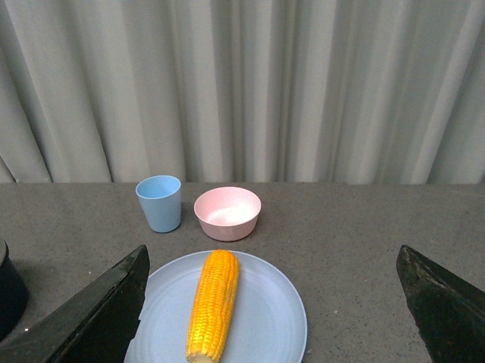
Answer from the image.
If a scanner read this picture from top to bottom, which of the corn or the cup would get scanned last?
the corn
If the camera were level and pointing due south, would the cup be toward the west or east?
east
If the rule is 'grab the corn unless it is closer to the camera than the cup', should the corn be grabbed?
no
Is the cup neither left of the centre nor in the exact middle of the photo?
no
